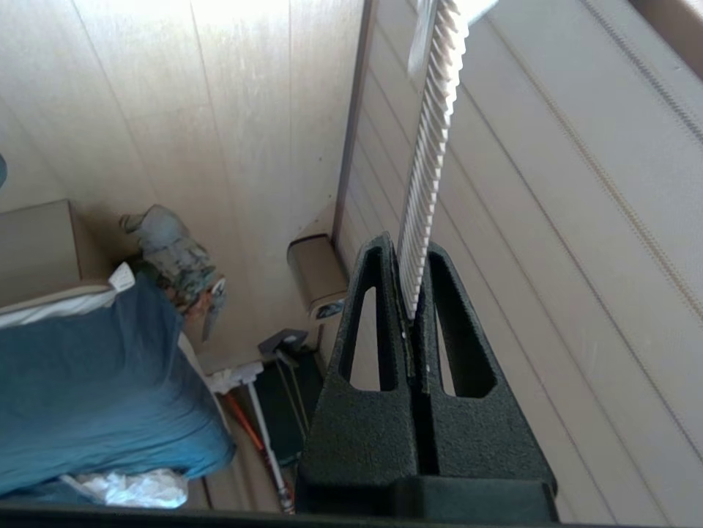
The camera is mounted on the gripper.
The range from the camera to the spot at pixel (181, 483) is 1.67 metres.
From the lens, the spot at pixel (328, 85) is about 1.20 metres away.
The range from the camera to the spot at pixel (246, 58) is 1.05 metres.
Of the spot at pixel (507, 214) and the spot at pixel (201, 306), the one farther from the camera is the spot at pixel (201, 306).
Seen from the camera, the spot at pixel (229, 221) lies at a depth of 1.52 metres.
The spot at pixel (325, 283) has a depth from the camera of 1.75 metres.
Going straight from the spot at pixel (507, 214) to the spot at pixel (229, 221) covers 0.99 metres.
